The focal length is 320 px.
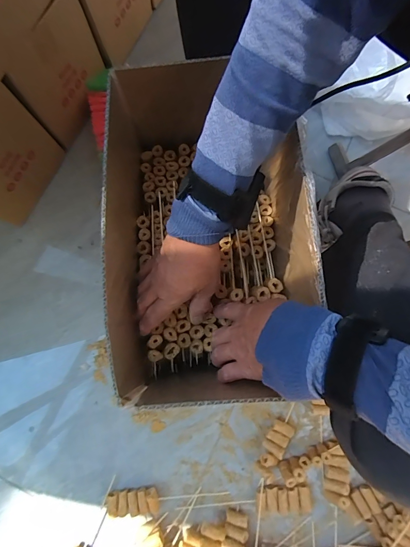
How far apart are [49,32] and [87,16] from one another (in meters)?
0.10

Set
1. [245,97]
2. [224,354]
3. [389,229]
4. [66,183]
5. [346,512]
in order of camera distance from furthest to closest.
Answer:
[66,183] → [346,512] → [389,229] → [224,354] → [245,97]

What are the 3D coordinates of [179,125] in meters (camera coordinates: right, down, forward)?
(-0.039, -0.228, 0.474)

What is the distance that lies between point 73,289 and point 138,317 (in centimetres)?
29.5

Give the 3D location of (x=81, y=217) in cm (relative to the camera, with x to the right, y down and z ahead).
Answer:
(-26.2, -12.2, 66.8)

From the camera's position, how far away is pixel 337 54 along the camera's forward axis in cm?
24.4

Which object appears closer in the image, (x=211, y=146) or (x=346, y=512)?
(x=211, y=146)

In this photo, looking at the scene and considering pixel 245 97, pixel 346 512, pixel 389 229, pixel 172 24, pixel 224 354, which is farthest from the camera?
pixel 172 24

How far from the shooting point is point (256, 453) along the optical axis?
1.984ft

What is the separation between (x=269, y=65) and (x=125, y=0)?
0.60 metres

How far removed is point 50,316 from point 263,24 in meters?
0.60

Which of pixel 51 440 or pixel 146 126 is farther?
pixel 51 440

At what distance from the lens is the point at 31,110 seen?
53.6 centimetres

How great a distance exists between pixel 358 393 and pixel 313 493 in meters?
0.49

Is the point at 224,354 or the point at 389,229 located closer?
the point at 224,354

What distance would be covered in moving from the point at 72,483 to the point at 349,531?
487mm

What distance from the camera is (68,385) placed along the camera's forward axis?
0.62m

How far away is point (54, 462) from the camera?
1.995ft

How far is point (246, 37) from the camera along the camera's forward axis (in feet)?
0.78

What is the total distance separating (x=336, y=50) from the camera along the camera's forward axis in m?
0.24

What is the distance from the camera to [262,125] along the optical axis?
0.27 m

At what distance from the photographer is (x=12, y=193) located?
58.5 centimetres

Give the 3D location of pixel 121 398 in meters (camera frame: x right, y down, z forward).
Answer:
(-0.081, 0.118, 0.315)
